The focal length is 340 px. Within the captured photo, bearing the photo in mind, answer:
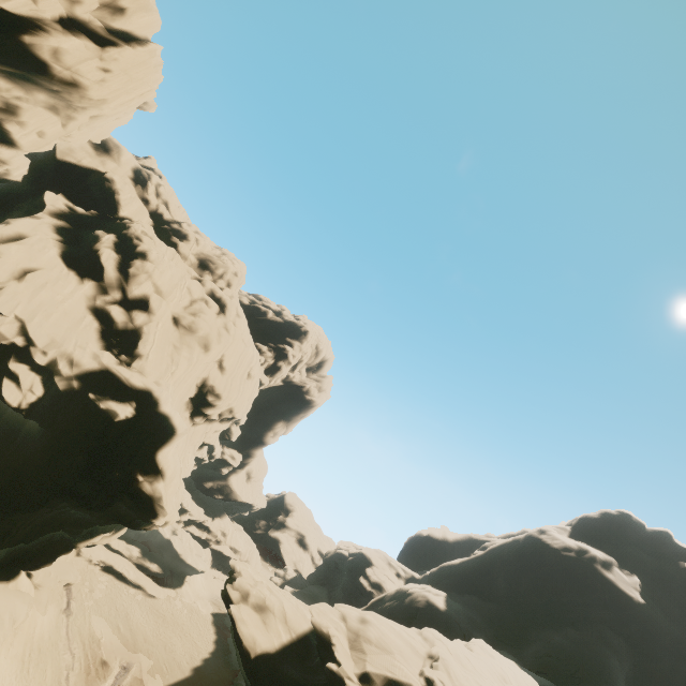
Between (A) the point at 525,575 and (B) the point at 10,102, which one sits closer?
(B) the point at 10,102

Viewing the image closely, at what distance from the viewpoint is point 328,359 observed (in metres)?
72.5

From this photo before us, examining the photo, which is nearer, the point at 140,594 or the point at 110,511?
the point at 110,511

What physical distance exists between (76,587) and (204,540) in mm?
27839

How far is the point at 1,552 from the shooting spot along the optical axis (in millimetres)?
27516

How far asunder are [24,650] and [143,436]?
1008 inches

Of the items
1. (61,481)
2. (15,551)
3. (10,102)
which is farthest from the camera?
(15,551)

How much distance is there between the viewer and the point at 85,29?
23.7 metres

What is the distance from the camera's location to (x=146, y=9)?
25.1 m

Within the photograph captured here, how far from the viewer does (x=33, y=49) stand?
21422mm

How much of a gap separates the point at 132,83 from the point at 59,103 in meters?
5.56

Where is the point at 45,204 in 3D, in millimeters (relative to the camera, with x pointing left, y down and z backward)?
(27100, -12646, -31250)

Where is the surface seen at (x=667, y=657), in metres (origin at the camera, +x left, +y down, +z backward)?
(-36.48, 35.40, -38.59)

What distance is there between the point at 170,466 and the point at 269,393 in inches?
1628

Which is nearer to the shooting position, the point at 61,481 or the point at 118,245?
the point at 61,481

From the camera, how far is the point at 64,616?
34156mm

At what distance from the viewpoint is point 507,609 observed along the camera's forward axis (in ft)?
146

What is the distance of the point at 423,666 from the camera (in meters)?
20.2

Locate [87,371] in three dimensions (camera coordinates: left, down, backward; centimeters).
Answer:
(1635, 182, -2194)

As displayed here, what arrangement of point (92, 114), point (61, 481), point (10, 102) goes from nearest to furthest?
point (61, 481) → point (10, 102) → point (92, 114)

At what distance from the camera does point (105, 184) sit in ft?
123

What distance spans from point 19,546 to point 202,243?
3587 centimetres

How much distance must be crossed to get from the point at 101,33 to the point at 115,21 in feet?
5.50
